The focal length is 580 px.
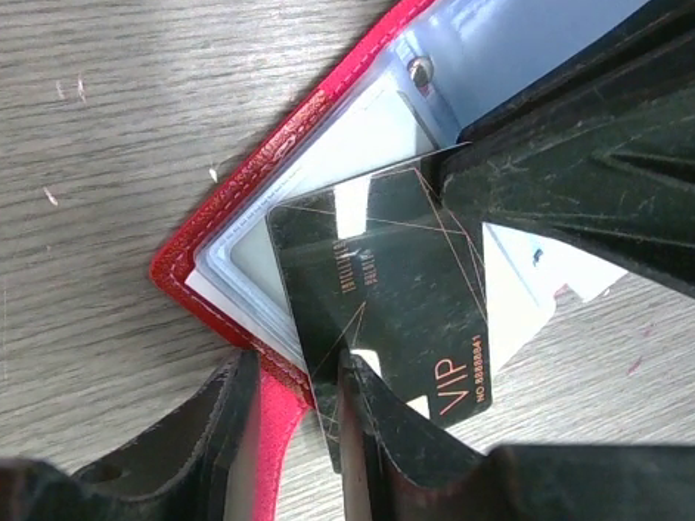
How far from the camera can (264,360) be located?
148 millimetres

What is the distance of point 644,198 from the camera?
11.7 centimetres

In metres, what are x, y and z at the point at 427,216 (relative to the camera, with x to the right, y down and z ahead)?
(0.020, -0.011, 0.146)

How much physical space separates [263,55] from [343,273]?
5.3cm

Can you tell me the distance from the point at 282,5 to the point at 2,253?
78 millimetres

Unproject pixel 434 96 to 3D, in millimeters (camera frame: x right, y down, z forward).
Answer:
(21, -39, 143)

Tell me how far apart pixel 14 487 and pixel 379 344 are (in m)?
0.13

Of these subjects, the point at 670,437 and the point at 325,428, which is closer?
the point at 325,428

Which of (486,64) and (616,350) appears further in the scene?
(616,350)

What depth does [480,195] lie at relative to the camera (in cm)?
13.1

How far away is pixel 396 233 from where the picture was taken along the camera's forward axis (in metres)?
0.14

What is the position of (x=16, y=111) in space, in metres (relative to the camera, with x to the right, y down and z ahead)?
(-0.064, -0.029, 0.109)

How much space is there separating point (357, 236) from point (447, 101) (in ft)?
0.13

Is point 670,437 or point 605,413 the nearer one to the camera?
point 605,413

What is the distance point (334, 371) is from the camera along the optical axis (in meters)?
0.15

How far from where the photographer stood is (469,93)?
0.485ft

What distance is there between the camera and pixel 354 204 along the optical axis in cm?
13.8

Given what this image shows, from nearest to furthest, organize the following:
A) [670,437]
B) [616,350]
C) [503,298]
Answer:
[503,298] < [616,350] < [670,437]

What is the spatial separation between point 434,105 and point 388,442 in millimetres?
88

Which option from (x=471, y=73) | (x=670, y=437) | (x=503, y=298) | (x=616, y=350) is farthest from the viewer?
(x=670, y=437)

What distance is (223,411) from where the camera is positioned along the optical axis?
96 millimetres

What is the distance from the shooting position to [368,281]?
0.478 ft

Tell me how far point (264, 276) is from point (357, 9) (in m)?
0.06
